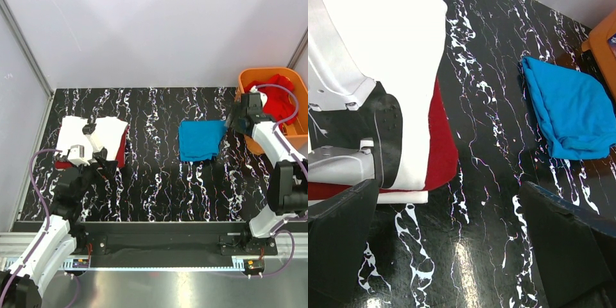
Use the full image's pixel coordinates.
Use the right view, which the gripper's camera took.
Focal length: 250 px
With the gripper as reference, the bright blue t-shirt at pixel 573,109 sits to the right.
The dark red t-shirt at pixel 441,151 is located 77 mm from the end effector's fingertips.
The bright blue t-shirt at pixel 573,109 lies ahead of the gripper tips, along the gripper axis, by 281 mm.
